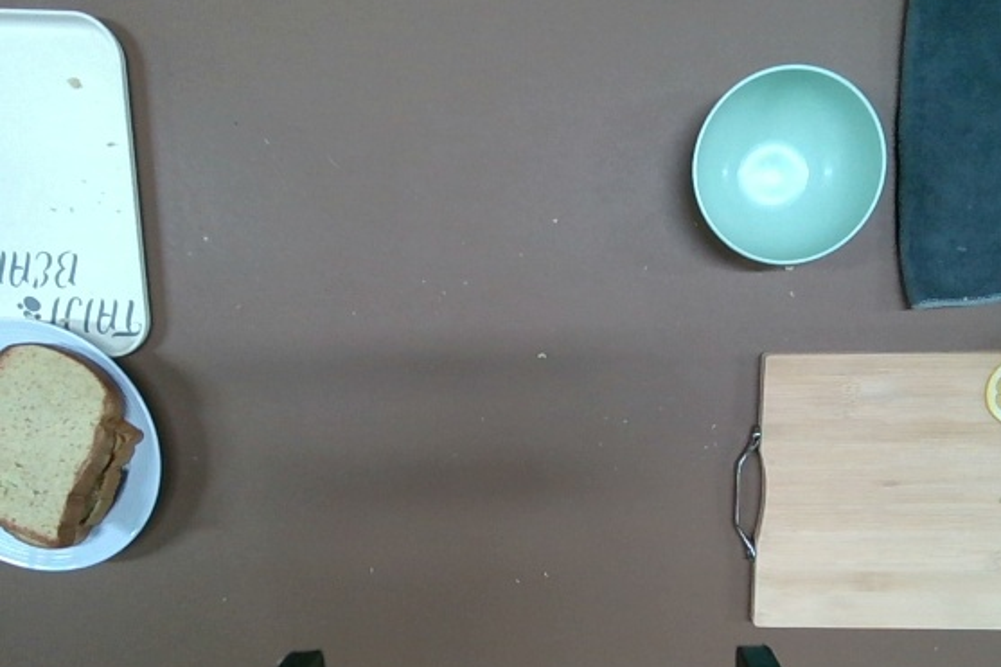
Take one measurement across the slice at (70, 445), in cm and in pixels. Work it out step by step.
Physical size ≈ 15.4 cm
Endpoints: (70, 353), (70, 545)
Size in pixels = 545 − 353 = 192 px
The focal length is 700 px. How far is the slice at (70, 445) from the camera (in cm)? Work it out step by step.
Depth = focal length × physical size ÷ size in pixels = 700 × 15.4 ÷ 192 = 56.1 cm
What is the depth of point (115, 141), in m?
0.553
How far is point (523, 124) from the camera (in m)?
0.537
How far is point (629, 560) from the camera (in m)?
0.606
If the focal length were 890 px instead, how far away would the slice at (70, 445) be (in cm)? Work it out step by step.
Depth = focal length × physical size ÷ size in pixels = 890 × 15.4 ÷ 192 = 71.4 cm
